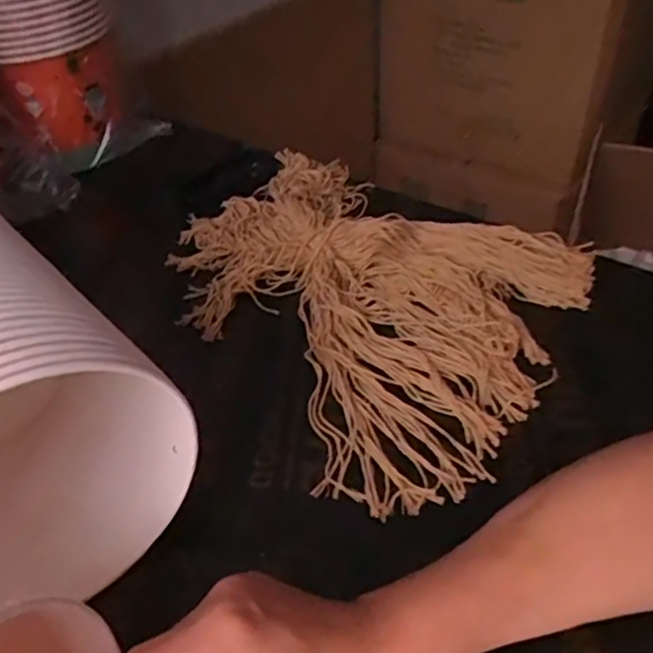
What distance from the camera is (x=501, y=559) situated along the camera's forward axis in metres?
0.305

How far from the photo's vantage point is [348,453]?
0.418 meters

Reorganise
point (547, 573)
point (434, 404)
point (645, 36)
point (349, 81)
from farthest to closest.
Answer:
point (349, 81) > point (645, 36) > point (434, 404) > point (547, 573)

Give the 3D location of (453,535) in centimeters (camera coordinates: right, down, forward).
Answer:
(7.5, 12.3, 37.4)

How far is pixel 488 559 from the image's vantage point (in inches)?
12.06

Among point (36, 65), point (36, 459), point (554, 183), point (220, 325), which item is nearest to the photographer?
point (36, 459)

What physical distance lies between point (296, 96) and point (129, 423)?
4.354 feet

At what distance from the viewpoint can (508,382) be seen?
1.477ft

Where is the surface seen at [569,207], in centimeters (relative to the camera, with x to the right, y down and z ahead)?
(51.2, -25.2, 134.1)

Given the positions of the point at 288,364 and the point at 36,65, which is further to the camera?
the point at 36,65

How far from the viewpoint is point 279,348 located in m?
0.503

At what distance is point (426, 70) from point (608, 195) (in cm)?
42.5

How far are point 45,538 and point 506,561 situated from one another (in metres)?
0.243

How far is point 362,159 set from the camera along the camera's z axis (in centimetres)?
161.4

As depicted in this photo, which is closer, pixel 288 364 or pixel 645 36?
pixel 288 364

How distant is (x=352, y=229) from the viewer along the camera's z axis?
0.545 m

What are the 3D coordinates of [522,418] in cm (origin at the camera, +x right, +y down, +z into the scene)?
(13.4, 6.3, 43.5)

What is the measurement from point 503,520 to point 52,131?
62.0 centimetres

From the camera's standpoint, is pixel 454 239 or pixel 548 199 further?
pixel 548 199

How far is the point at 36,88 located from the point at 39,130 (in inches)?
1.66

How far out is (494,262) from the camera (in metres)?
0.539

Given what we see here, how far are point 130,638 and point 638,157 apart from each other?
0.968 metres

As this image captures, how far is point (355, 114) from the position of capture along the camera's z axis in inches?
58.06
